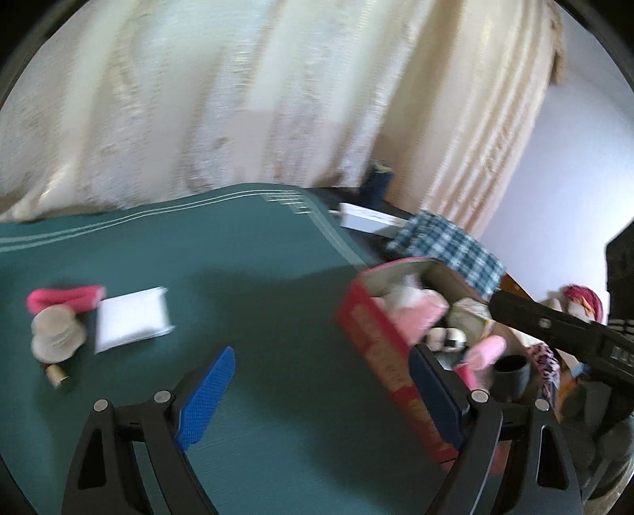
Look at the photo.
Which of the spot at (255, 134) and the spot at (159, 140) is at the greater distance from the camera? The spot at (255, 134).
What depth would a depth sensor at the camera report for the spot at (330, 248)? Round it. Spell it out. Thirty-six centimetres.
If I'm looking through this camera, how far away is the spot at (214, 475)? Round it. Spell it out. Twelve centimetres.
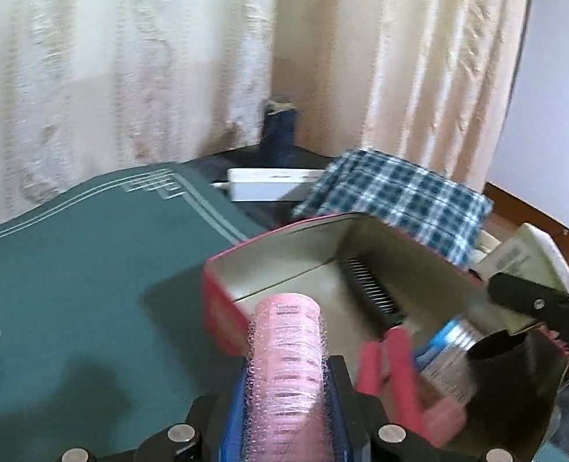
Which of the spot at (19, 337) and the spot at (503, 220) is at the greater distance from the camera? The spot at (503, 220).
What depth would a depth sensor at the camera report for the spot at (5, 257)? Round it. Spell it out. Thirty-one centimetres.
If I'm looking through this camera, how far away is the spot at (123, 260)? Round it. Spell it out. Thirty-three centimetres.
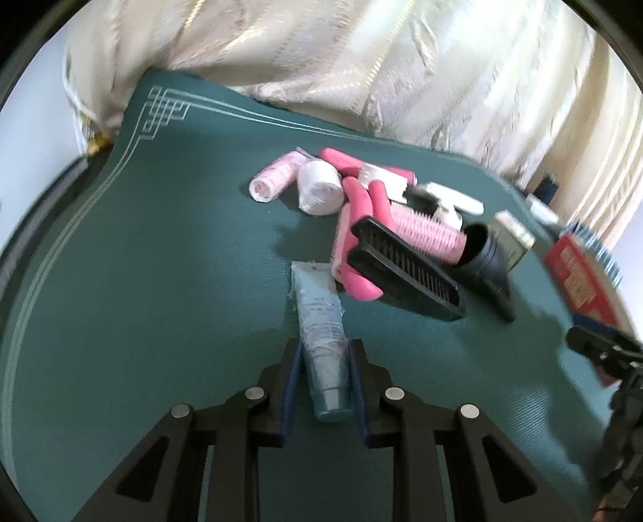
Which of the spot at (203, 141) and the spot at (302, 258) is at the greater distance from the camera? The spot at (203, 141).
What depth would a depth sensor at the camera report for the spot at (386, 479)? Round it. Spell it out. Nine centimetres.
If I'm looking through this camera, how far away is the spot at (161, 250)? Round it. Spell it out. Sixteen centimetres.
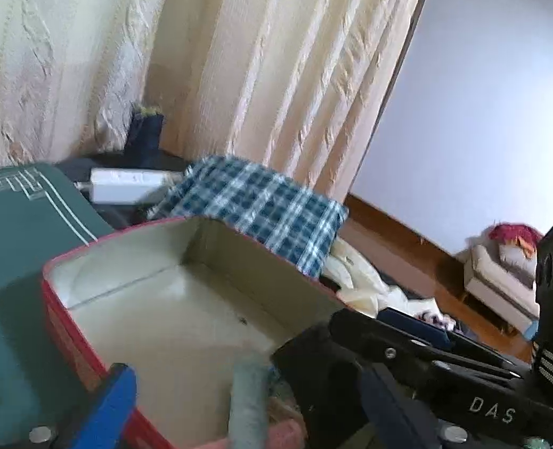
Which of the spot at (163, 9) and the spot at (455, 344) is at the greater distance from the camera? The spot at (163, 9).
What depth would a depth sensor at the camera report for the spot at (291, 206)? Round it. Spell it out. Thirty-eight centimetres.
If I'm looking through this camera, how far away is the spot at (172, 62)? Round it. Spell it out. Fifty-three centimetres.
